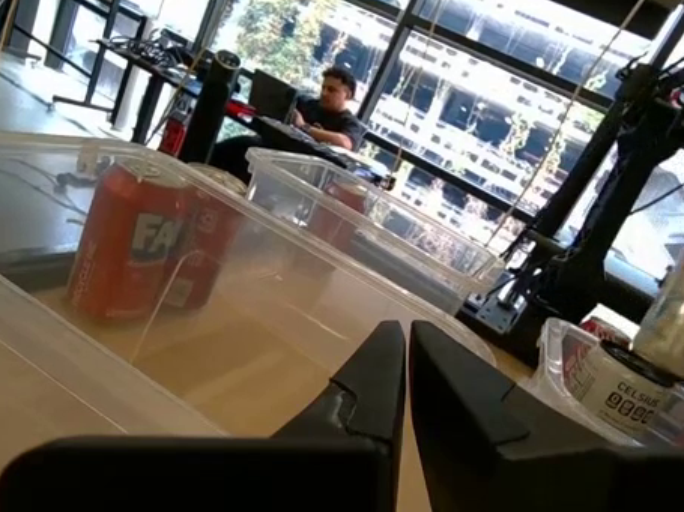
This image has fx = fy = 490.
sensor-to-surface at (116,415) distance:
5.0 inches
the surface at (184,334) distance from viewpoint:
16.5 inches
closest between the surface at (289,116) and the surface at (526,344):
the surface at (526,344)
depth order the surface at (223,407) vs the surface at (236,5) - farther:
the surface at (236,5)
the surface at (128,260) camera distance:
14.0 inches
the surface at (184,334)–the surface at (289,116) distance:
85.6 inches
